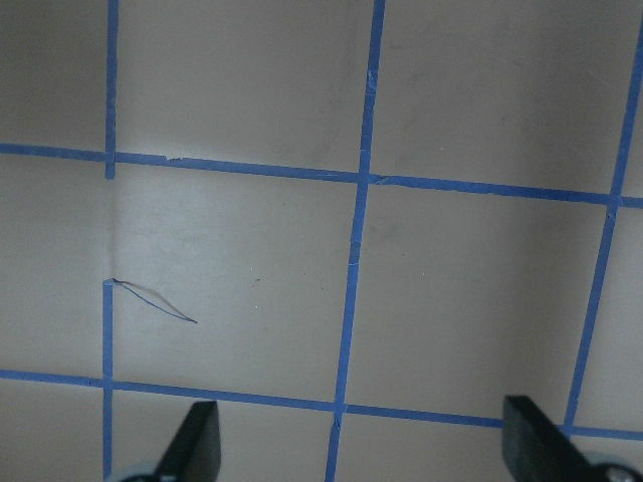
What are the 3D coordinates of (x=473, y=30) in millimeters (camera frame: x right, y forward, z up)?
(135, 421, 190)

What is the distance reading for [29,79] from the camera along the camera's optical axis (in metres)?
0.444

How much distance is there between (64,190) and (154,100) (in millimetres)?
128

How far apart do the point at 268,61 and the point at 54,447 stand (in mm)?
473

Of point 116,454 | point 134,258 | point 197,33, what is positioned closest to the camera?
point 197,33

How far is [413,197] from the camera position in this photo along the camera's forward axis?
45.0 cm

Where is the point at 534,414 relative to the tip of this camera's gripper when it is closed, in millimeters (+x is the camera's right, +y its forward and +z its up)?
(47, -30, 9)

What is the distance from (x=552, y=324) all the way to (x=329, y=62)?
33.7 centimetres

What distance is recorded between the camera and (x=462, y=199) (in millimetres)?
449

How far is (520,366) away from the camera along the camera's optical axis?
47.7 centimetres

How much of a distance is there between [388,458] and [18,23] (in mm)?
568

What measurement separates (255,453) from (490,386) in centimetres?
26.0

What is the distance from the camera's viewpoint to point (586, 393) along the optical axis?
0.479 metres

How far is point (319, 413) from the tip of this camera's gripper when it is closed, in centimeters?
35.7

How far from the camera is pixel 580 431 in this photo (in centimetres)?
48.7

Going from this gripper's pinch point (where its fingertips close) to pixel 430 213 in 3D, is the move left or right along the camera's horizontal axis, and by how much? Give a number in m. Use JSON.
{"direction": "right", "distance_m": 0.092}

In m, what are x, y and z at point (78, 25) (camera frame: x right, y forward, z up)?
(-0.228, 0.433, 0.201)

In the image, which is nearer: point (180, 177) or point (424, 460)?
point (180, 177)

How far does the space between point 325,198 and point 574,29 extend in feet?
0.888

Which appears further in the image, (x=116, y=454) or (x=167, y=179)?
(x=116, y=454)

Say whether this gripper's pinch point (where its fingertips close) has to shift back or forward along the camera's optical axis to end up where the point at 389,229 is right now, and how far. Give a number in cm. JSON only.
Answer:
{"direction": "forward", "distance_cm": 29.6}

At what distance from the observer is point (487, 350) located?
47.5 centimetres

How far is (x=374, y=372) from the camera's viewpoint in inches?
19.05

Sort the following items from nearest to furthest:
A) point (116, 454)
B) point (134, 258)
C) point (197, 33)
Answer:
point (197, 33) < point (134, 258) < point (116, 454)

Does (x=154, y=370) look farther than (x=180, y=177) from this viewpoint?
Yes

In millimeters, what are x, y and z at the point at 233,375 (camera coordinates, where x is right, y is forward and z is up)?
(-94, 491, -141)

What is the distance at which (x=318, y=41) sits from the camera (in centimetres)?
42.8
